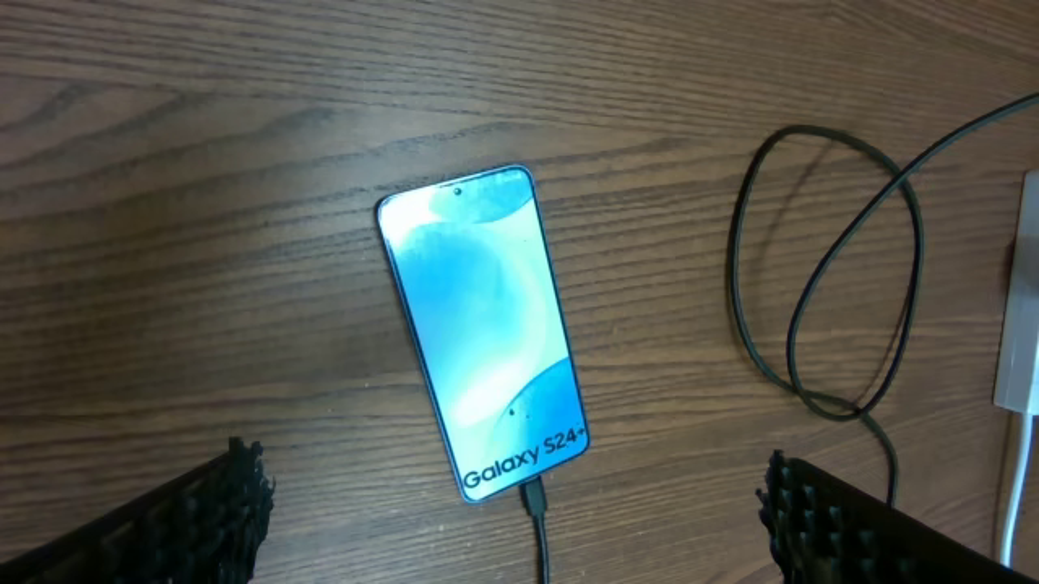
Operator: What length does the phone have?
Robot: 156 millimeters
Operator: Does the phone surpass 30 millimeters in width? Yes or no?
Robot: yes
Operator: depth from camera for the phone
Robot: 243 millimeters
